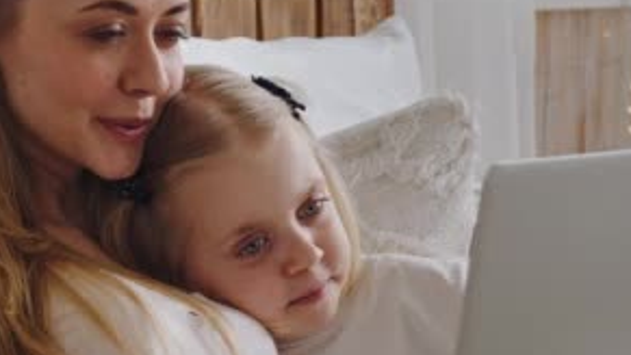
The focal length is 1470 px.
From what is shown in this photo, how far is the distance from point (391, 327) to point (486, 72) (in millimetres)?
919

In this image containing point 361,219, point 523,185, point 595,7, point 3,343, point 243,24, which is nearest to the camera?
point 523,185

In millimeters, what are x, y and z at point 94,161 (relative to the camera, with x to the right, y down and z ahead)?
(-193, -14, 1283)

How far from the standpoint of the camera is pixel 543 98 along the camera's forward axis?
2.56 m

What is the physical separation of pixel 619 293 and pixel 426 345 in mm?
452

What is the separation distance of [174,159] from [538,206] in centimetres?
49

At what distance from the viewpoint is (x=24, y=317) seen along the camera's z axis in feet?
3.76

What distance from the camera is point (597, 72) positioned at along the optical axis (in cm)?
262

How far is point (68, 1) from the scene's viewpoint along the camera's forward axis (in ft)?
4.15

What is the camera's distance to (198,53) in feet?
5.53

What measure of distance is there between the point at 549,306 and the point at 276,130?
44cm

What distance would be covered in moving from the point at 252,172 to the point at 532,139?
1059 mm

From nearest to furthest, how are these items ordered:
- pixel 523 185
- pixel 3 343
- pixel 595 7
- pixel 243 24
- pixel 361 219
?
1. pixel 523 185
2. pixel 3 343
3. pixel 361 219
4. pixel 243 24
5. pixel 595 7

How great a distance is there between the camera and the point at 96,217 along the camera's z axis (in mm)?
1358

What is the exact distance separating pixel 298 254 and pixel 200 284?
9 centimetres

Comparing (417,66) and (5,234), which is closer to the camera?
(5,234)

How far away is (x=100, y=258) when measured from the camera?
50.2 inches

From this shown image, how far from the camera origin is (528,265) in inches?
36.3

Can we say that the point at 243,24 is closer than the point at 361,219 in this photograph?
No

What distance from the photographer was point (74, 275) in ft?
3.91

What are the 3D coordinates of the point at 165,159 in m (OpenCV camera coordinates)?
(-0.14, -0.02, 1.33)

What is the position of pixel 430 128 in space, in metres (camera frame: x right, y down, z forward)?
(0.12, -0.05, 1.61)

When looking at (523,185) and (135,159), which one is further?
(135,159)
